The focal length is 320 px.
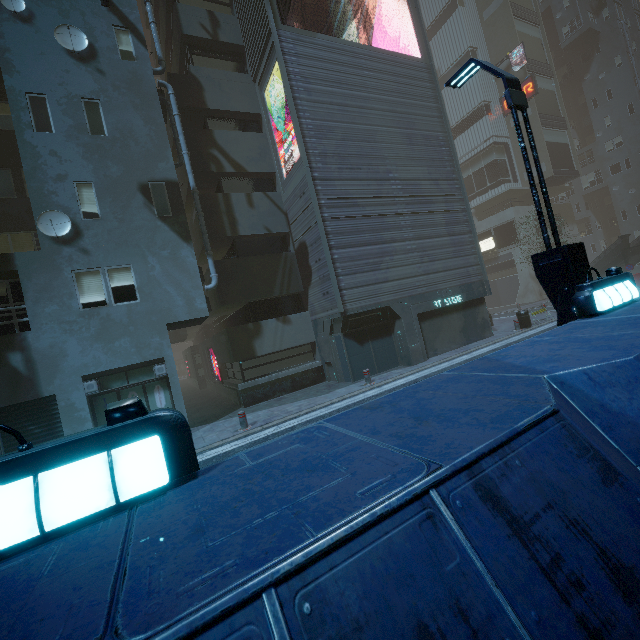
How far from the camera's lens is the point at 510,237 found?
34.3 meters

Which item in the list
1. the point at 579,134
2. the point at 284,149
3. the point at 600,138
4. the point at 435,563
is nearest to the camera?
the point at 435,563

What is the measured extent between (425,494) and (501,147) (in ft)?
143

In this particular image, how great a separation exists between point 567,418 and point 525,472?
1.58 feet

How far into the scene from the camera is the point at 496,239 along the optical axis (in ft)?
117

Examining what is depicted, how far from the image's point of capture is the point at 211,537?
3.93ft

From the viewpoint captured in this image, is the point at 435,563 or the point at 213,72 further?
the point at 213,72

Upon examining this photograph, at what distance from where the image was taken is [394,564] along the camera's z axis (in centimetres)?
103

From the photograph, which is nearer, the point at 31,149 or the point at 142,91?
the point at 31,149

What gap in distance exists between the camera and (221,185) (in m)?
14.9

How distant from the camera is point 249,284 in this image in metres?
14.4

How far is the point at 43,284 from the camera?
394 inches

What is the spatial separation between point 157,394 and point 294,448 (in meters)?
11.1

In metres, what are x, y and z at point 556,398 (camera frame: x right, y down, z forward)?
(1.34, 0.44, 1.81)

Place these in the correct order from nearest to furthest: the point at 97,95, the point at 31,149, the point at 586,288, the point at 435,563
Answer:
the point at 435,563
the point at 586,288
the point at 31,149
the point at 97,95

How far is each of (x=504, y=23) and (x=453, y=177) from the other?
30.8m

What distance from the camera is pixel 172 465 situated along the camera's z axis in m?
1.75

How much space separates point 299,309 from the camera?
52.2ft

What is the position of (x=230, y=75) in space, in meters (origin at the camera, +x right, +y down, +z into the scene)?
(-4.28, -11.69, 15.30)

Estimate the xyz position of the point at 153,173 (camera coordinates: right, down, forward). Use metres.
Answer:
(-6.15, -5.41, 11.82)

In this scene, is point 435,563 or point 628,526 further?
point 628,526

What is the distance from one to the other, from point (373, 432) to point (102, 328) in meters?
11.4

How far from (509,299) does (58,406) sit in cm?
3922
